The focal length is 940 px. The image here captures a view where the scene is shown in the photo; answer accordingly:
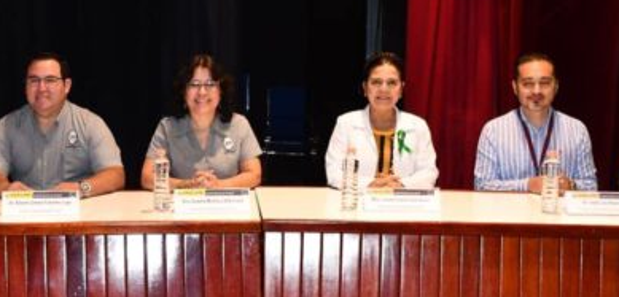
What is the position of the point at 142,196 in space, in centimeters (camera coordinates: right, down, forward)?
(-54, 15, 297)

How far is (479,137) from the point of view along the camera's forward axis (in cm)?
372

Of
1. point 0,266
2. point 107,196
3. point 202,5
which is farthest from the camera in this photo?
point 202,5

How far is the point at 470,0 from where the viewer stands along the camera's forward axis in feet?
13.1

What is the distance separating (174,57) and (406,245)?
1.60 meters

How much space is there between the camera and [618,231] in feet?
8.32

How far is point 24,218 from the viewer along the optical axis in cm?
244

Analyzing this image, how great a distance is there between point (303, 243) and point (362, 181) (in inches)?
31.1

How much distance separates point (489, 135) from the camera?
11.6 feet

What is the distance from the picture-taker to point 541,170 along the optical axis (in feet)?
11.5

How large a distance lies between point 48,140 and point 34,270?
0.99m

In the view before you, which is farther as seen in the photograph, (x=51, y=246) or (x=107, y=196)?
(x=107, y=196)

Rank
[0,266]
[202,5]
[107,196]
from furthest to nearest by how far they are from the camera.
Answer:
1. [202,5]
2. [107,196]
3. [0,266]

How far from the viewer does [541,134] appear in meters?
3.55

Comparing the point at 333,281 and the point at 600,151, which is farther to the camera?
the point at 600,151

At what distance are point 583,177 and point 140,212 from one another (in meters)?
1.77

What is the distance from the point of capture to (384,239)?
99.9 inches

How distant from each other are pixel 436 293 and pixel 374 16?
5.77 feet

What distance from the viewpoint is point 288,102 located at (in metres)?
4.10

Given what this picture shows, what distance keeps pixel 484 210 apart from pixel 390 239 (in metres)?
0.37

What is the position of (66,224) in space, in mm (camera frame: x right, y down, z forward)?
(-638, 200, 2406)

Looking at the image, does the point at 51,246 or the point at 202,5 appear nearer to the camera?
the point at 51,246

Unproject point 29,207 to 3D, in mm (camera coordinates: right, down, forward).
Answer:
(-760, 159, 2480)
